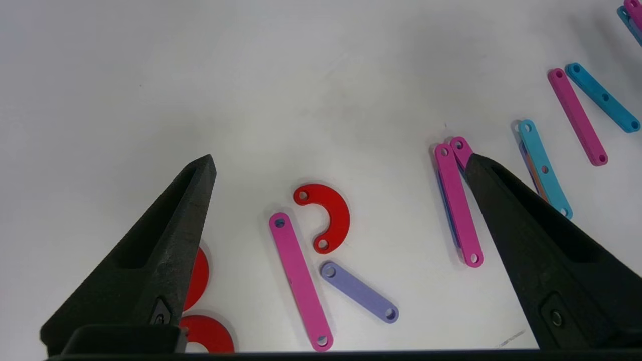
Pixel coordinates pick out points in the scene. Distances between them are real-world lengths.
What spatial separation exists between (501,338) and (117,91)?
0.452 meters

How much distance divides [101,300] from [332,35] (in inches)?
13.47

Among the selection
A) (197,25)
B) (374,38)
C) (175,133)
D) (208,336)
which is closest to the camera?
(208,336)

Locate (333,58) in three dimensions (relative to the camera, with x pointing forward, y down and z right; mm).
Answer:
(347, -128, 17)

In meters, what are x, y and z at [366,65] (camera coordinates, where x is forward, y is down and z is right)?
(0.352, -0.123, 0.054)

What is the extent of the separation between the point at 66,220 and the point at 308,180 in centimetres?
21.6

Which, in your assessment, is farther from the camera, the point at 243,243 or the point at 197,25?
the point at 197,25

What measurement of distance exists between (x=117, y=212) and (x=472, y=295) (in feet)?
1.155

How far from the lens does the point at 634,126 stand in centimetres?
39.8

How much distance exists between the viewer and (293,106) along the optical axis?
0.330 meters

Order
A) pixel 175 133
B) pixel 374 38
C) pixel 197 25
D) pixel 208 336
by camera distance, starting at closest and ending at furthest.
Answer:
1. pixel 208 336
2. pixel 175 133
3. pixel 197 25
4. pixel 374 38

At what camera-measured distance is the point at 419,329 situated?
1.032ft

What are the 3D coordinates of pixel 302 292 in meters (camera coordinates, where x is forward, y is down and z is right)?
(0.293, 0.104, -0.014)

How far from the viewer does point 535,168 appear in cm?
35.5

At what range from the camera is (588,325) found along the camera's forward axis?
70mm

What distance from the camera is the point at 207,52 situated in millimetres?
326

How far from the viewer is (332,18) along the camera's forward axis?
14.00 inches

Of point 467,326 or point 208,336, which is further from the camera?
point 467,326

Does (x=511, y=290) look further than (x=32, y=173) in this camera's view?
Yes

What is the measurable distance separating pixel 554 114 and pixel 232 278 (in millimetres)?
408

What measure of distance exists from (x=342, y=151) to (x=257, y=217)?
107mm

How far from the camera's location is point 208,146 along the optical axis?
310 millimetres

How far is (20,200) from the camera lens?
27.7 cm
